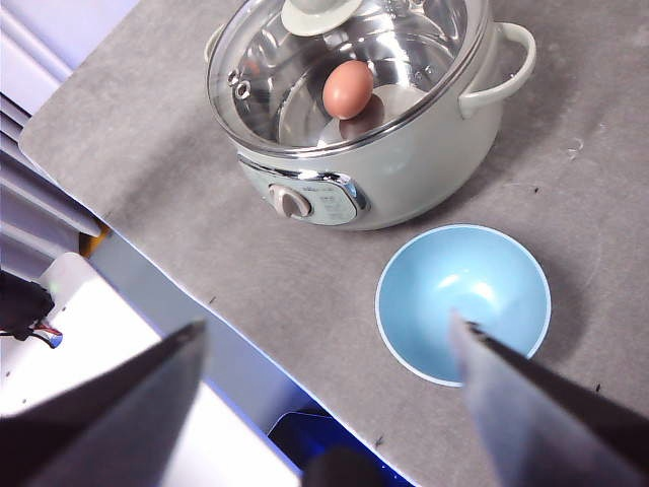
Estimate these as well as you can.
How far is the fingertip position from the egg at column 348, row 89 (cm)? Digits only.
Answer:
32.5
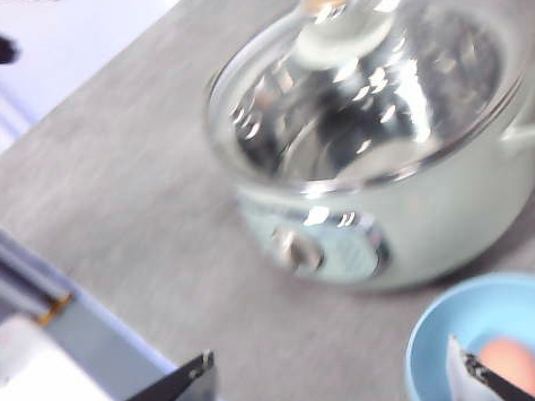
How far is the fingertip position from the egg (cm)? Digits only.
Answer:
21.4
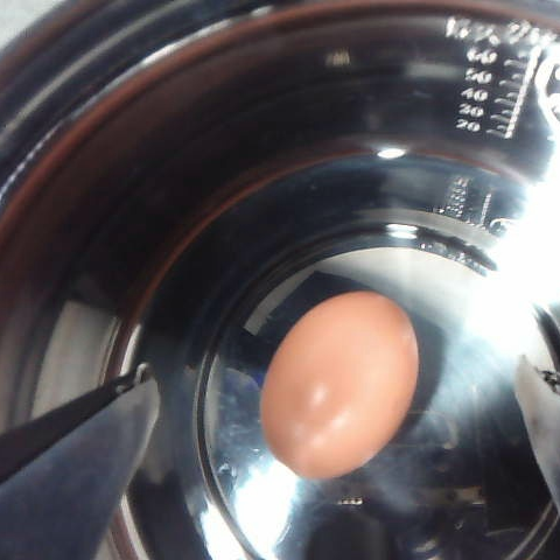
How far is the fingertip position from the egg (cm)? Digits only.
Answer:
0.8
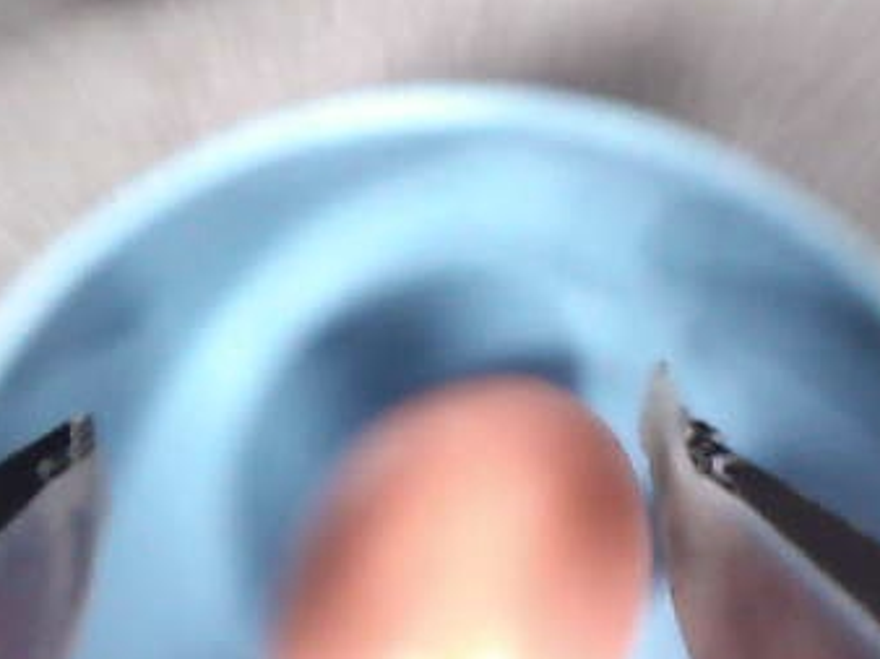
How far is the fingertip position from the egg at column 467, row 576 (cm)? Digits only.
Answer:
1.8
